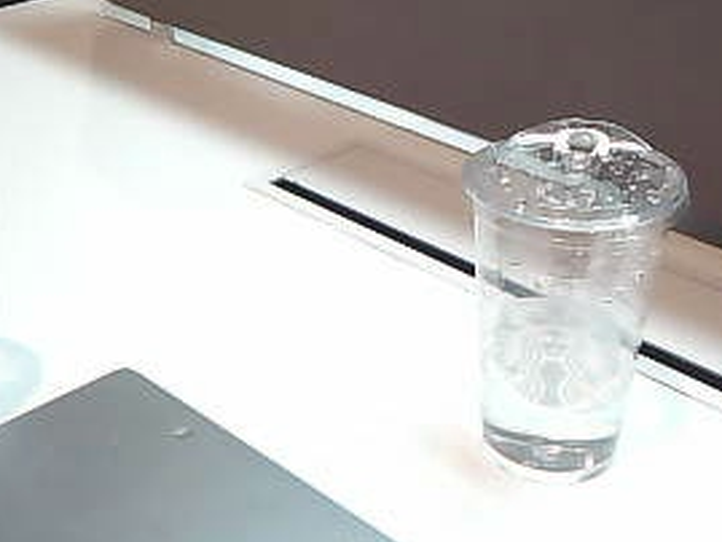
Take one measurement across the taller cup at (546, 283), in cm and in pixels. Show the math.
Physical span ≈ 16.0 cm
Edges: (498, 451), (593, 121)
Span in the image = sqrt((593 - 498)^2 + (451 - 121)^2) = 343 px
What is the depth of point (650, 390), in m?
0.64
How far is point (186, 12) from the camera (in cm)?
110.1
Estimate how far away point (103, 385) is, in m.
0.61
